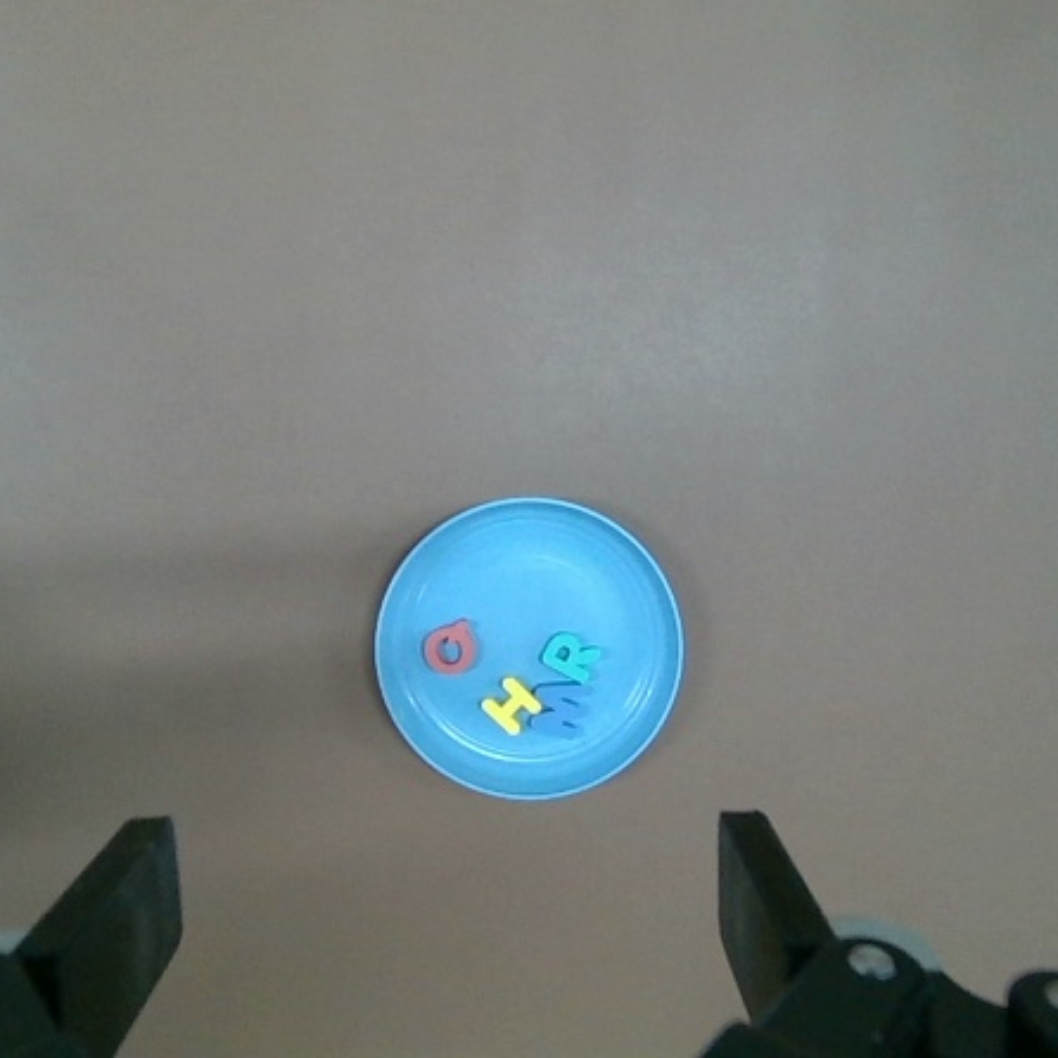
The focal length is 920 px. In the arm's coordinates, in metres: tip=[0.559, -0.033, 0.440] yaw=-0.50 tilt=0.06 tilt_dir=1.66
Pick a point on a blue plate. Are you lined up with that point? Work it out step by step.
Blue plate: pixel (530, 644)
Where the gripper would land: (509, 538)
Offset right in the image ≈ 0.012 m
Offset up in the image ≈ -0.071 m
Image right, in the arm's axes = (cos(yaw), sin(yaw)) = (cos(-0.50), sin(-0.50)) = (0.878, -0.479)
Image up, in the arm's axes = (-sin(yaw), cos(yaw)) = (0.479, 0.878)
Move = offset right × image right + offset up × image up = 0.012 × (0.878, -0.479) + (-0.071) × (0.479, 0.878) = (-0.023, -0.068) m
New position = tip + move = (0.559, -0.033) + (-0.023, -0.068) = (0.536, -0.101) m
Distance to move = √((-0.023)² + (-0.068)²) = 0.072 m
Lined up (within 0.02 m)? 0.072 ≥ 0.02, so no
